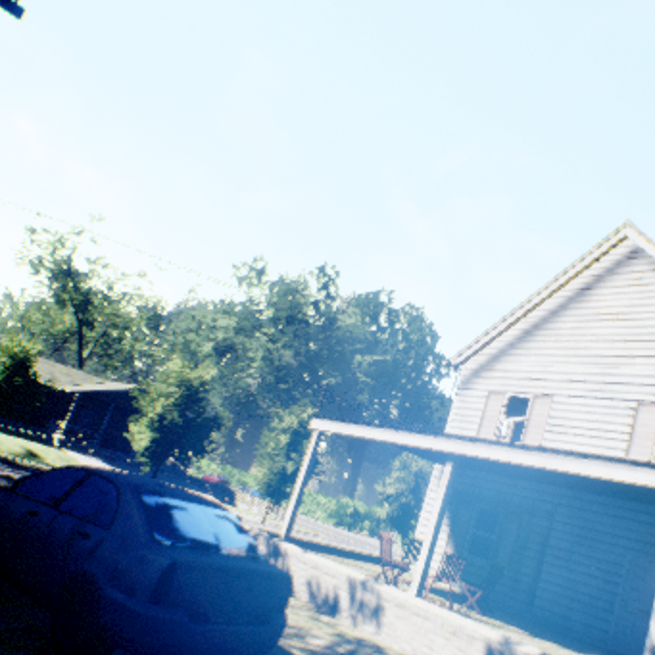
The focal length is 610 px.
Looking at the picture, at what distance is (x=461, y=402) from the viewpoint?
1956 centimetres

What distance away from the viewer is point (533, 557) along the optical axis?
15.2 metres

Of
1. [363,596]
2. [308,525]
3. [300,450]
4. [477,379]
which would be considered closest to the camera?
[363,596]

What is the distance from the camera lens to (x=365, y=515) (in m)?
68.7

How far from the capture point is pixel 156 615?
17.7 ft

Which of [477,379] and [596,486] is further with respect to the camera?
[477,379]

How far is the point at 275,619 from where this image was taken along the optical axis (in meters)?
6.24

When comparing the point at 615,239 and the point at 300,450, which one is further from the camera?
the point at 300,450

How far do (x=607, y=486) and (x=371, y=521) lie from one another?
59530mm

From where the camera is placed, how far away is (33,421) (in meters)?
52.4

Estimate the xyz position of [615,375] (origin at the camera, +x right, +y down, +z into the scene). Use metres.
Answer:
(7.78, 1.26, 15.56)

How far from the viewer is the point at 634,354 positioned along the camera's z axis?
1537cm

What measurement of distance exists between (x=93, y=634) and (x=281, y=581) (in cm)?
175

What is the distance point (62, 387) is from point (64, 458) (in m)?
11.3

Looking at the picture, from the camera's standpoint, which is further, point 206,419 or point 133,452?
point 133,452

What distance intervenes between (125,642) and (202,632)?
2.06ft

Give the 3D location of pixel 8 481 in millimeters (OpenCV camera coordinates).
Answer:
(-3619, 1817, 7680)

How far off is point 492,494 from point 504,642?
934 cm

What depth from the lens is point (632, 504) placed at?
1368cm

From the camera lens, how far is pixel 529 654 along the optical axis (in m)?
7.66

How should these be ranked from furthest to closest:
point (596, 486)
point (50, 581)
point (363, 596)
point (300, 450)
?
point (300, 450) → point (596, 486) → point (363, 596) → point (50, 581)

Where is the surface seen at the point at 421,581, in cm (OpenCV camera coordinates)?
(190, 512, 1183)

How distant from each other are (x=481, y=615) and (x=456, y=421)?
7.74m
